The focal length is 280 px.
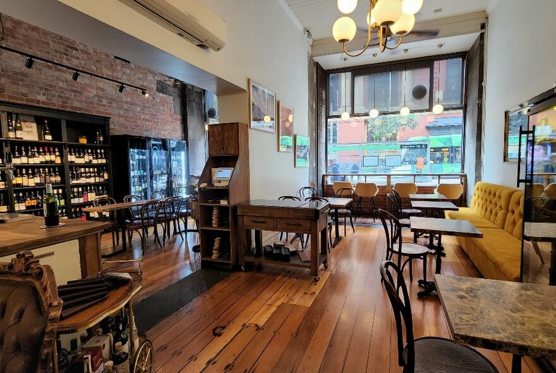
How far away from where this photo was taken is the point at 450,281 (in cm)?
150

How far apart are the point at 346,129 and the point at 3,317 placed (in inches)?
330

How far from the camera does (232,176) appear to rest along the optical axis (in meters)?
3.69

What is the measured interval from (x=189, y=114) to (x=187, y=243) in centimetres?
454

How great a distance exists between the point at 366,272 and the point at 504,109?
382cm

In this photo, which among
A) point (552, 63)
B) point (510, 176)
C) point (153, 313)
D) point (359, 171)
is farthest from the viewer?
point (359, 171)

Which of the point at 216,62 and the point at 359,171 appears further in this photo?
the point at 359,171

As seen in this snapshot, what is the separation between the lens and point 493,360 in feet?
6.60

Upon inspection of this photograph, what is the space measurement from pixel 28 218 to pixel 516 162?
596 cm

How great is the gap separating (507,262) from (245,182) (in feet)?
10.0

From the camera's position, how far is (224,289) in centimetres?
321

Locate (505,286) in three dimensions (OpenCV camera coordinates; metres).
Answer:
(1.14, 0.50, 1.42)

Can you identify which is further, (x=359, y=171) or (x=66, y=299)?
(x=359, y=171)

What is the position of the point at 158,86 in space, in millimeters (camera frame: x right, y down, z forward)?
(-3117, -2621, 7426)

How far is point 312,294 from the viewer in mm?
3084

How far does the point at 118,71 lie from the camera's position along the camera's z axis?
20.7 ft

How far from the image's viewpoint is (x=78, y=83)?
5508mm

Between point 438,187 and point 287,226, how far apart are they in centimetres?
463

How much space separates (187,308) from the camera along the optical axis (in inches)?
111

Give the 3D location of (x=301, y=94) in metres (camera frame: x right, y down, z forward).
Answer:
(0.54, -2.11, 6.52)

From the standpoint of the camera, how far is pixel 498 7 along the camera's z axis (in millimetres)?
5242

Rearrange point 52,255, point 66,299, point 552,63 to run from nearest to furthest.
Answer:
point 66,299
point 52,255
point 552,63

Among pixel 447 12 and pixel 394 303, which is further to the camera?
pixel 447 12
